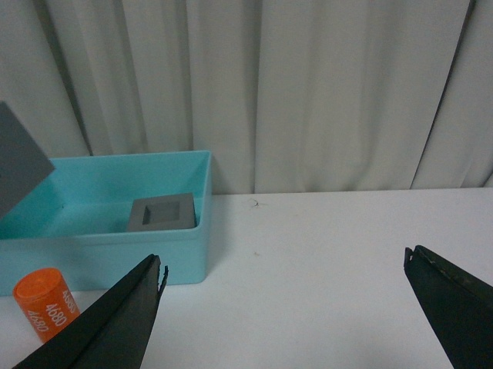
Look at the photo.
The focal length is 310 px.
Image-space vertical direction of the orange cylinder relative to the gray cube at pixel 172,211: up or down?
down

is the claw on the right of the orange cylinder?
yes

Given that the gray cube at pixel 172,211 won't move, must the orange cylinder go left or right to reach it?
right

